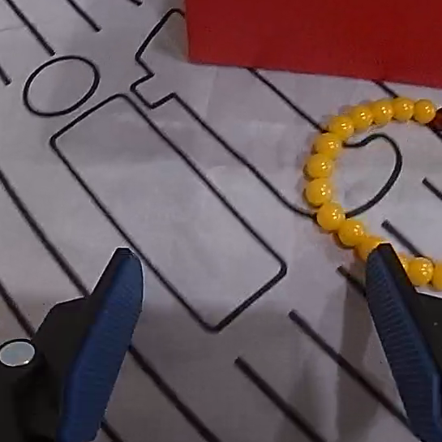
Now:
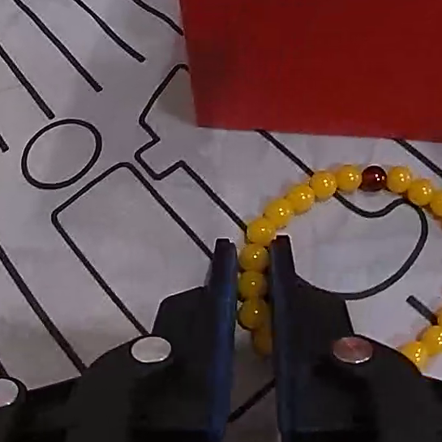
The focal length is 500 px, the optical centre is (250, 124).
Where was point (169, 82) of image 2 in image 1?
[164, 24]
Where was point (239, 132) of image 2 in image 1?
[229, 69]
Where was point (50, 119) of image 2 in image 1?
[51, 56]
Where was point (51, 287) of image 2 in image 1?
[49, 207]
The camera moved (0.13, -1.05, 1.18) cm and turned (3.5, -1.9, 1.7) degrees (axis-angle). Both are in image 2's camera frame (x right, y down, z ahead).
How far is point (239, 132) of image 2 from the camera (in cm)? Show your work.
In image 1: (229, 69)
Lens distortion: small
Corrected for the turn = (229, 69) rotated by (-3.5, 1.9, -1.7) degrees = (244, 100)
Disparity in y = 100 - 132 = -32 px
Pixels from centre = 100 - 124 = -24 px
Depth = (focal length × move down - pixels from centre × move ahead) / disparity = (500 × (-1.05) - (-24) × 1.18) / (-32) = (-525 - (-28.32)) / (-32) = -496.68 / (-32) = 15.5 cm
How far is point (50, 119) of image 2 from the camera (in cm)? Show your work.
In image 1: (51, 56)
Lens distortion: too large to triangulate
Depth ≈ 15.5 cm
